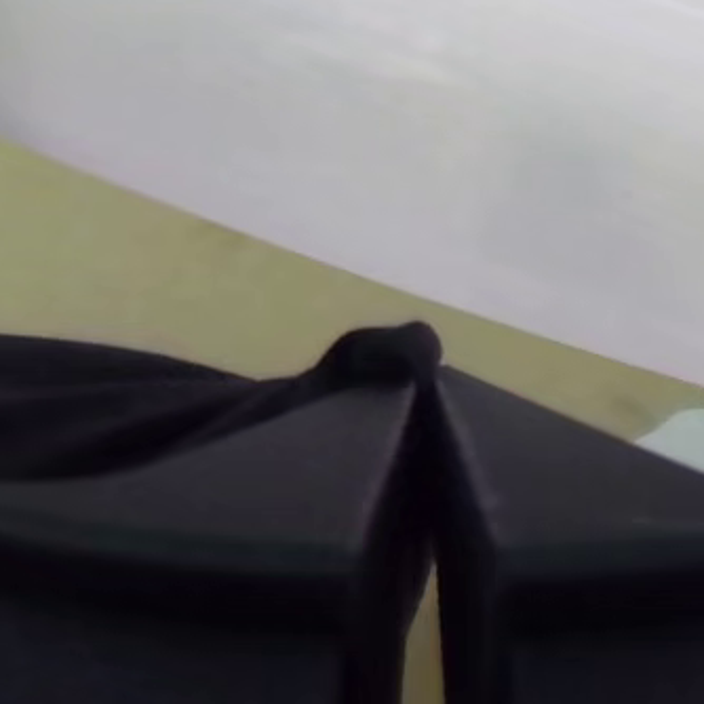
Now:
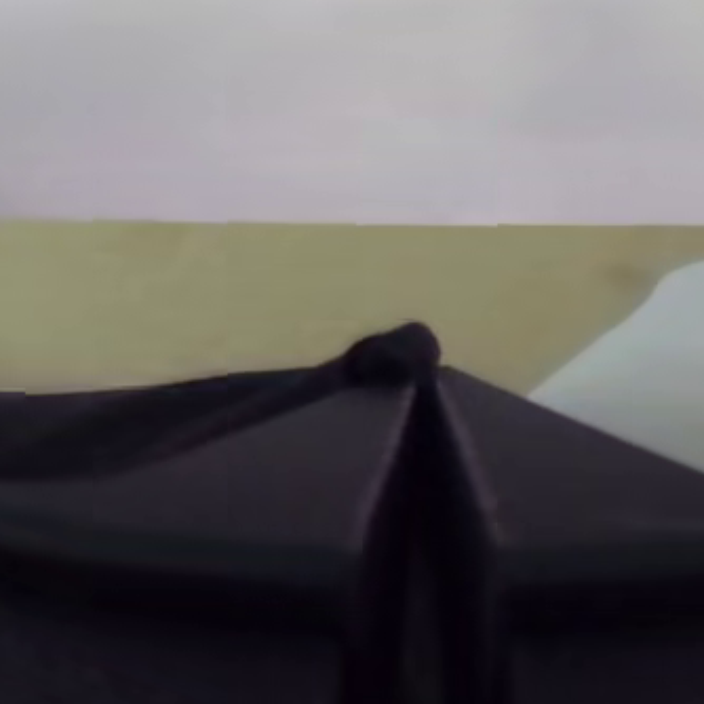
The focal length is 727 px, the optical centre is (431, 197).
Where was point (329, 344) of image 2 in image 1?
hidden
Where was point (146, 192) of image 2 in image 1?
[192, 186]
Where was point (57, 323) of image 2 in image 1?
[110, 279]
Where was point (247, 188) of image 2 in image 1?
[291, 218]
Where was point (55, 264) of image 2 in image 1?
[117, 224]
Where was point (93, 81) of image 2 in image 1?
[193, 69]
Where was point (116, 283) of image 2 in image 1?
[177, 263]
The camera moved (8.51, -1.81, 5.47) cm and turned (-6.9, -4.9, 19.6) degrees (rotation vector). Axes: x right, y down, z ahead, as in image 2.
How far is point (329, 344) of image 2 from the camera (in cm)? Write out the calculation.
Same point in image 1: hidden, so can't triangulate
Depth by eye: about 38.2 cm
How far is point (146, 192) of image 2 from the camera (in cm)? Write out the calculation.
Same point in image 1: (192, 186)
Lens distortion: too large to triangulate
Depth by eye: about 62.6 cm
